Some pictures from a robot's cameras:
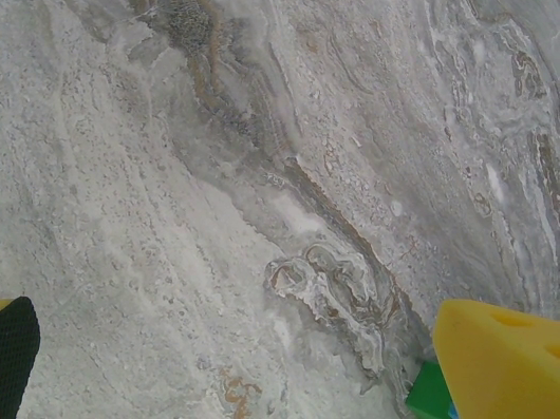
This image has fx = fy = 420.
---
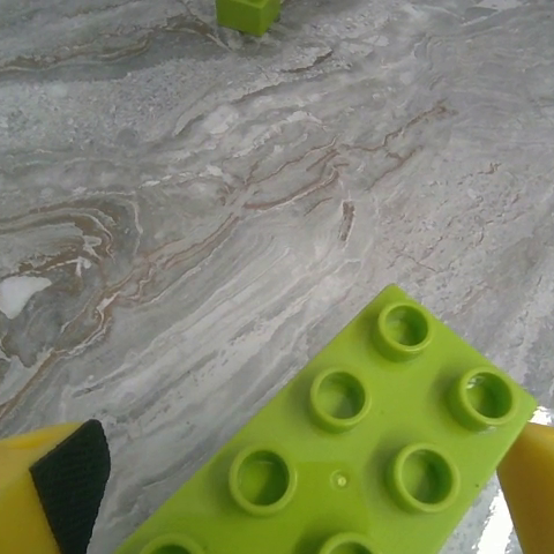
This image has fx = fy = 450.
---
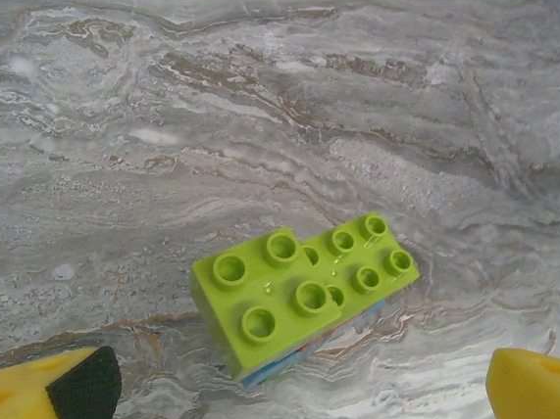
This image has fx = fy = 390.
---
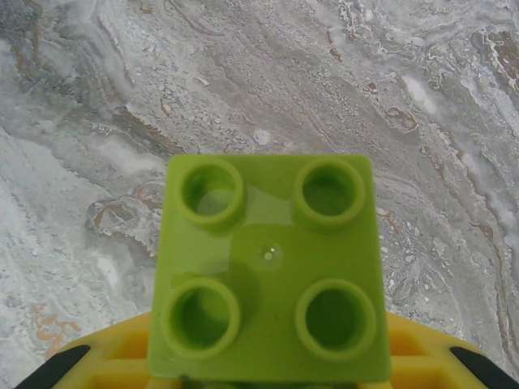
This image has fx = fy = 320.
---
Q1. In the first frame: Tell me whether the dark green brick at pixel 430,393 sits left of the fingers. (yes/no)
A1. no

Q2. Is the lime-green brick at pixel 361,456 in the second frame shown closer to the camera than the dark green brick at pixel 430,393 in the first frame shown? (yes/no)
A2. yes

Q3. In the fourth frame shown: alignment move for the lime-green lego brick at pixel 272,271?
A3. right by 0.0 cm and up by 4.1 cm

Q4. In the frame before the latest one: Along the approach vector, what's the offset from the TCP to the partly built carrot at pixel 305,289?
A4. 2.0 cm

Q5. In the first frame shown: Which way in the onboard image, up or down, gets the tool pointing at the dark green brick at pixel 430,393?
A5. down

